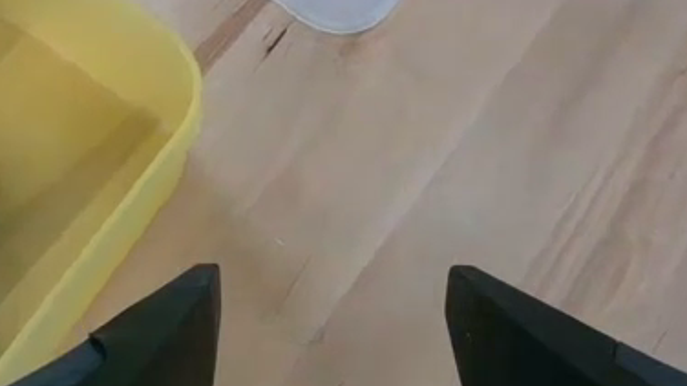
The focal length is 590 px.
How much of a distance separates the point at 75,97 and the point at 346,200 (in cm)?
10.1

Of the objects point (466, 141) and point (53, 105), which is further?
point (466, 141)

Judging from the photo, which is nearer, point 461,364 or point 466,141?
point 461,364

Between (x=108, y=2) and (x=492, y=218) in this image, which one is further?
(x=492, y=218)

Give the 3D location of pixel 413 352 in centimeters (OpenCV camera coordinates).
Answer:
(2.3, 5.3, 20.1)

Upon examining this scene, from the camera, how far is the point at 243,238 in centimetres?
19.9

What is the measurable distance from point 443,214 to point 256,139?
7.1 centimetres

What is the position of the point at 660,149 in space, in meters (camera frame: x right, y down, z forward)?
(0.118, -0.016, 0.232)

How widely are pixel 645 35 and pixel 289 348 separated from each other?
182 millimetres

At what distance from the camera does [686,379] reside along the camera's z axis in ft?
0.233

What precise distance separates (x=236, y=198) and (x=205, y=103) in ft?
0.118

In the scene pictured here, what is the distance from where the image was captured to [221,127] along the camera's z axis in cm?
20.5

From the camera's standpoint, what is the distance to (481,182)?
0.217 meters

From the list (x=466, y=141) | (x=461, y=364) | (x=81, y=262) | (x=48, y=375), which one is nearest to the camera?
(x=48, y=375)

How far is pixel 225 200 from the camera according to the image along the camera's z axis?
0.201 meters

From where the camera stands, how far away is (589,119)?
9.04 inches

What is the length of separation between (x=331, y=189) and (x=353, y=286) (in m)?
0.034

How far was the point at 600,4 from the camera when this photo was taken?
24.1 cm

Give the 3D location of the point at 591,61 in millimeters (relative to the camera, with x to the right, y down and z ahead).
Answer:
(94, -50, 235)

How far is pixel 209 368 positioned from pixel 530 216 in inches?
6.13

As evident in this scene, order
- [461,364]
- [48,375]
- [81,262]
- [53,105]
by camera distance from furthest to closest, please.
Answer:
1. [53,105]
2. [81,262]
3. [461,364]
4. [48,375]

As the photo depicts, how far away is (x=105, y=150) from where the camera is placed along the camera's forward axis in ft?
0.645

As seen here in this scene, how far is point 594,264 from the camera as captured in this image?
218 millimetres
